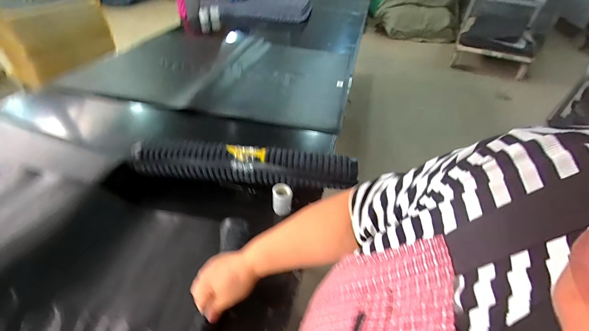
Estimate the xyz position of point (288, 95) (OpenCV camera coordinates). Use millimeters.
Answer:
(-27, -315, 1213)

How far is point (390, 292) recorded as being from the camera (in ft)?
0.733

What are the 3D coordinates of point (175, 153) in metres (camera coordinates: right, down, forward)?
(-0.317, -0.032, 0.715)

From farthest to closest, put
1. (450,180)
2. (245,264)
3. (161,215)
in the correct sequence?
(161,215) > (245,264) > (450,180)

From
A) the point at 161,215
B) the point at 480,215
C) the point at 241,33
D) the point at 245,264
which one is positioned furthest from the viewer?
the point at 241,33

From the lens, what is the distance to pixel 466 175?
0.751 ft

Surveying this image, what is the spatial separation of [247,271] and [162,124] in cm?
85.9

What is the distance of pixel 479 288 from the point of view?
175 mm

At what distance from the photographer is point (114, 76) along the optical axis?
1.451 m

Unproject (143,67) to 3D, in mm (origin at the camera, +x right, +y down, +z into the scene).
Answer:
(-789, -510, 1403)

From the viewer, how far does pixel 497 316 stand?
0.521 feet

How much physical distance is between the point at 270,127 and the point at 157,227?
1.658 feet

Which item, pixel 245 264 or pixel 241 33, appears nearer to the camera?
pixel 245 264

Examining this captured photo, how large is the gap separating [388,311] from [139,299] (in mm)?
469

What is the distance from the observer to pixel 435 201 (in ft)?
0.815

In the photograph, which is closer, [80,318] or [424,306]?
[424,306]

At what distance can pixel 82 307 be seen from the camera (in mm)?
477

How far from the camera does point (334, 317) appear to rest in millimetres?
255

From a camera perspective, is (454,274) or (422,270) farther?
(422,270)

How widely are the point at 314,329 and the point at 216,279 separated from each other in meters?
0.230

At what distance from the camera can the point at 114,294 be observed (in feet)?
1.629

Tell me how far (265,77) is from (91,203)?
0.867 metres
